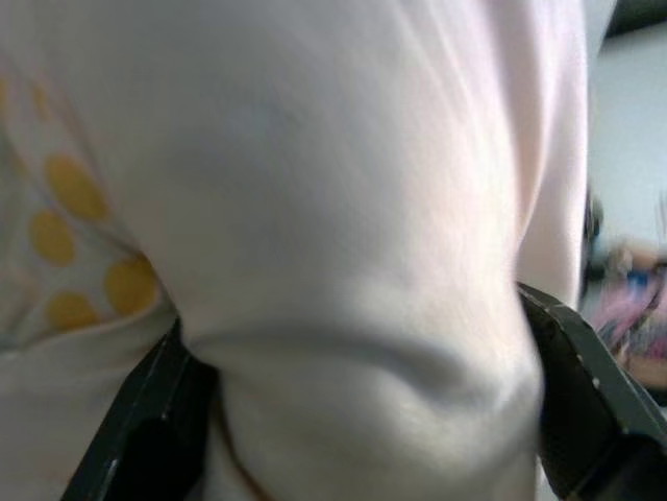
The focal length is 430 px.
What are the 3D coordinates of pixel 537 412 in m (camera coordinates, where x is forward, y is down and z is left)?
(0.073, 0.028, -0.036)

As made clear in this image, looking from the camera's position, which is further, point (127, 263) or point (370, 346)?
point (127, 263)

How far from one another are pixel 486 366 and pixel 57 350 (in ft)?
0.279

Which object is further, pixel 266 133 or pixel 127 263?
pixel 127 263

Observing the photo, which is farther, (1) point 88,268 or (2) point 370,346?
(1) point 88,268

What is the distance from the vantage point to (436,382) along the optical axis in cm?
6.2

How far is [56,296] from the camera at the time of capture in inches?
3.44

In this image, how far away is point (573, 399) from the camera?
68mm

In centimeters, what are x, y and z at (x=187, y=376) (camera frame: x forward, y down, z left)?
(6.7, 2.0, 2.3)

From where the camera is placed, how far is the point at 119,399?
67mm

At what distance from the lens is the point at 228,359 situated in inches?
2.66

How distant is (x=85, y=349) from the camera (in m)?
0.088

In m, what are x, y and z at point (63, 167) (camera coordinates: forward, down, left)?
(0.078, -0.015, 0.049)

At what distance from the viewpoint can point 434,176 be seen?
2.38 inches

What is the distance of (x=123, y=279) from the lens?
85 mm

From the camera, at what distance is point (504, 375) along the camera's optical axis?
70 mm

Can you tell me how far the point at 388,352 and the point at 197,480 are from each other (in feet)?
0.133

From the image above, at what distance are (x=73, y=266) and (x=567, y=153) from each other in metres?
0.111

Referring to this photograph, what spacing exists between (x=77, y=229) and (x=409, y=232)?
0.218ft

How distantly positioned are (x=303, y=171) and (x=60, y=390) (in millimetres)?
77

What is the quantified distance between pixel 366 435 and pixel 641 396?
0.044 metres
